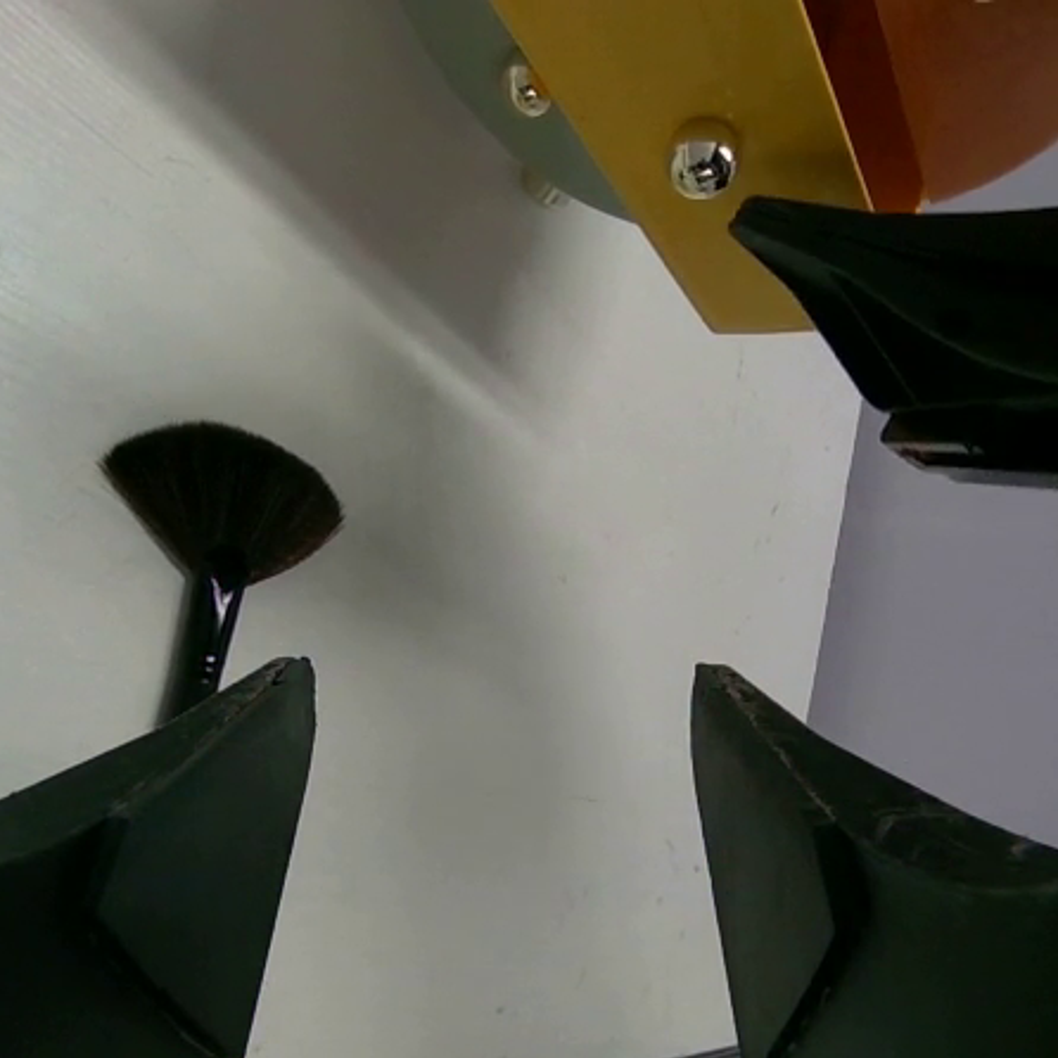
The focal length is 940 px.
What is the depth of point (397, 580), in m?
0.381
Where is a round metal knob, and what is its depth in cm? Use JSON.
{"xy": [705, 164], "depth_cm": 27.2}
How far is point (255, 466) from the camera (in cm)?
30.5
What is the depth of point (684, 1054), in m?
0.665
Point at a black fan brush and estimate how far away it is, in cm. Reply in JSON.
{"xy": [231, 504], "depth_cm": 30.0}
